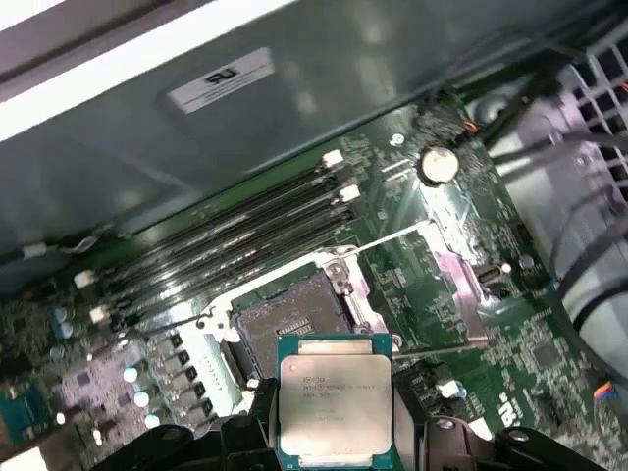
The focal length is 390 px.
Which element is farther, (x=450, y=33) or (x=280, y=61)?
(x=450, y=33)

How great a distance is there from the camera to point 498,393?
0.218 metres

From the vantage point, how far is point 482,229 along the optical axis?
0.726 feet

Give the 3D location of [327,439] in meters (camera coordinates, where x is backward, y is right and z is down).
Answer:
(-0.148, 0.006, 0.077)

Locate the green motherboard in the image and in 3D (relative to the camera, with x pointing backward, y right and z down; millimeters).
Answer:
(401,286), at (-220, 51, 26)

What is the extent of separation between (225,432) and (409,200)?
0.159m

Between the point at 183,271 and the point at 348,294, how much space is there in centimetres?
9.4

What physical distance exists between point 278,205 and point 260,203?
0.010 meters

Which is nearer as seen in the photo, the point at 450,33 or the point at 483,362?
the point at 450,33

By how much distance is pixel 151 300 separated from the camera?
0.723 ft

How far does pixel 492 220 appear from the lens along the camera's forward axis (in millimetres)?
221

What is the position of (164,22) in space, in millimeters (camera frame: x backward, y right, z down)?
(-73, -28, -41)

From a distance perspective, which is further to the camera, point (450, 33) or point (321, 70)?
point (450, 33)

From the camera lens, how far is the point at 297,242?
0.717ft

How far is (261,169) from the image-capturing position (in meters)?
0.218

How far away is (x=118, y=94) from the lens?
94 millimetres

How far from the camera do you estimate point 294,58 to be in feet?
0.384
